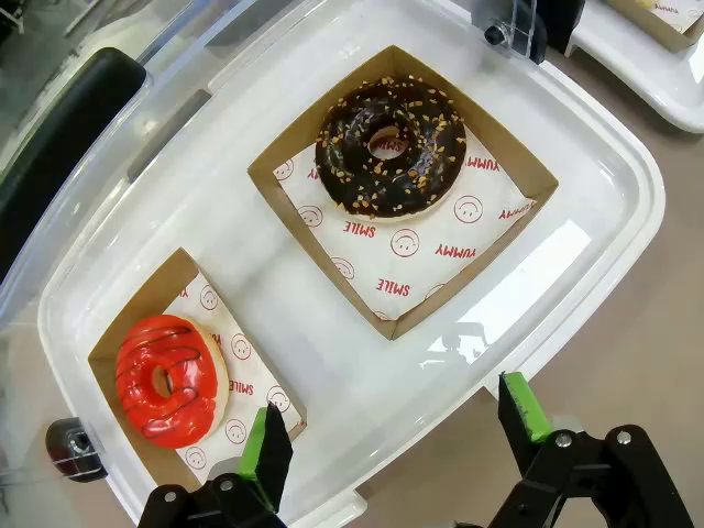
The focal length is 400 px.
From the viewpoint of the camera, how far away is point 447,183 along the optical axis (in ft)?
0.70

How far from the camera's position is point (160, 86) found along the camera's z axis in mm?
240

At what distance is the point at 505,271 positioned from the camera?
0.22 m

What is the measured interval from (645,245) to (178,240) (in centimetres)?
31.3

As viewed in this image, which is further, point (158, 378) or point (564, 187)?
point (158, 378)

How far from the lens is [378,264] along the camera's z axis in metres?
0.24

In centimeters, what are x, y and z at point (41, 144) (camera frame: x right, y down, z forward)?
(-6.9, -2.8, 6.7)

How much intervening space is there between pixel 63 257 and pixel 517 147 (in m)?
0.37

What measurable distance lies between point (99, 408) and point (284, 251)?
0.678ft

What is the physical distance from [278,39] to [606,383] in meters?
0.33

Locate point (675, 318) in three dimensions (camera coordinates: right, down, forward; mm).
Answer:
(214, 33, 200)

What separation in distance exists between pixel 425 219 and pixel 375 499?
0.599 feet

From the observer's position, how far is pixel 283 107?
0.27 meters

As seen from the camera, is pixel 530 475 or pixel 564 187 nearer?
pixel 530 475

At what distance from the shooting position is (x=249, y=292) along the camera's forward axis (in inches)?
10.26

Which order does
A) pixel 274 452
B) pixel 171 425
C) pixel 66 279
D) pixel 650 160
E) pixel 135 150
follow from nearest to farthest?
pixel 274 452, pixel 650 160, pixel 171 425, pixel 135 150, pixel 66 279

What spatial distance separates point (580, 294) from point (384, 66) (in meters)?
0.18

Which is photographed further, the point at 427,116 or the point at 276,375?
the point at 276,375

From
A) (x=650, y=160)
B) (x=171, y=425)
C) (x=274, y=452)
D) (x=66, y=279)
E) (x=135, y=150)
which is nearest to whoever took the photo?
(x=274, y=452)

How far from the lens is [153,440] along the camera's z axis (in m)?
0.24

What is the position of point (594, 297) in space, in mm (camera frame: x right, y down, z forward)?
(137, 16, 196)

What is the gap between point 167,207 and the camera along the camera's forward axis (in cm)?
28.4

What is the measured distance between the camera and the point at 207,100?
0.876 ft
